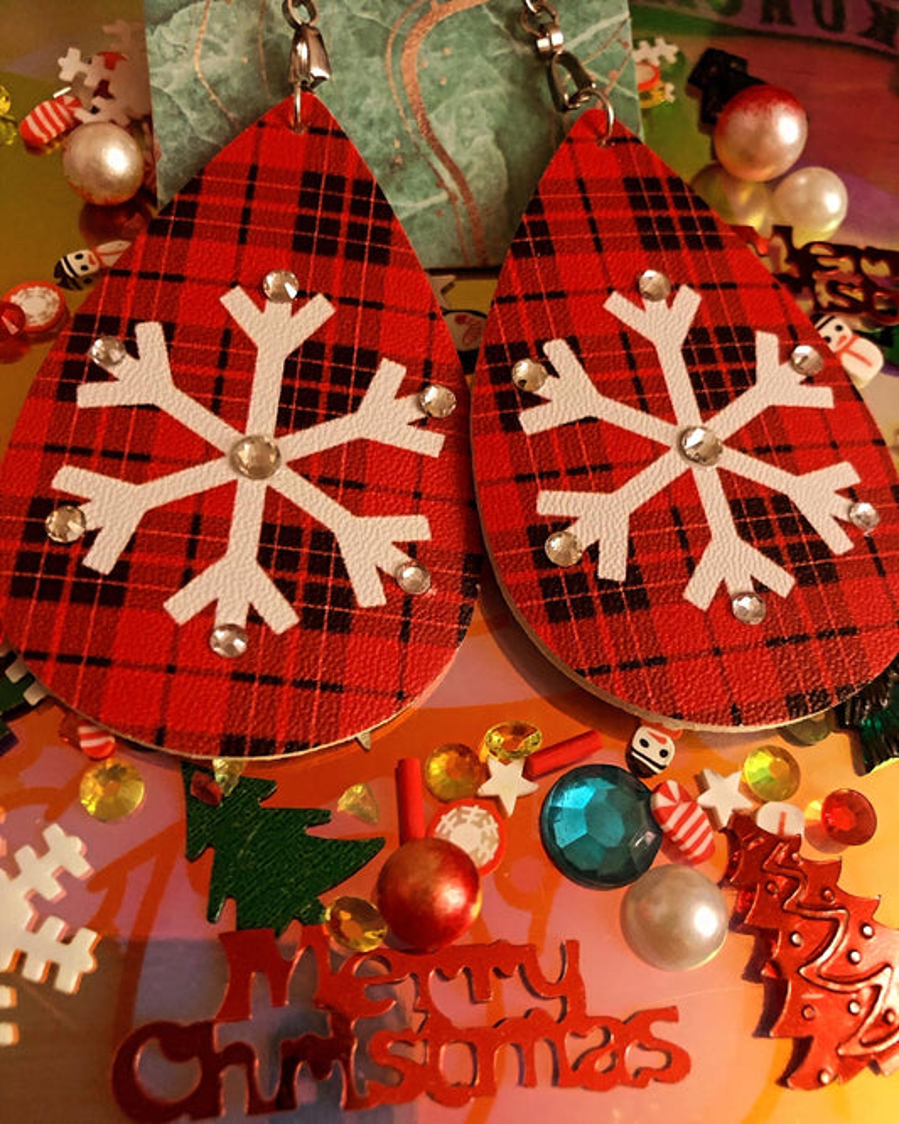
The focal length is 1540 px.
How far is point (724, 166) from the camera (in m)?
0.186
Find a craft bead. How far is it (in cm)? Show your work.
Pixel: (599, 826)
Endpoints: (576, 768), (624, 885)
Span in pixels = sqrt((624 - 576)^2 + (885 - 768)^2) = 126 px
Real span ≈ 1.2 cm
Depth = focal length * real span / span in pixels = 1540 * 1.2 / 126 = 14.7 cm
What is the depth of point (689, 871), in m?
0.143
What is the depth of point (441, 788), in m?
0.146
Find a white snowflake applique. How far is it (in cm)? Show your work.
Pixel: (252, 466)
Endpoints: (59, 470), (434, 456)
Span in pixels = sqrt((434 - 59)^2 + (470 - 456)^2) = 375 px
Real span ≈ 3.5 cm
Depth = focal length * real span / span in pixels = 1540 * 3.5 / 375 = 14.4 cm
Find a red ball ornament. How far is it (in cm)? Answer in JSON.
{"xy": [429, 893], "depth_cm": 13.5}
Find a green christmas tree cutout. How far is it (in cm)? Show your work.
Pixel: (269, 854)
Endpoints: (188, 815), (336, 885)
Span in pixels = sqrt((336 - 188)^2 + (885 - 815)^2) = 164 px
Real span ≈ 1.5 cm
Depth = focal length * real span / span in pixels = 1540 * 1.5 / 164 = 14.1 cm
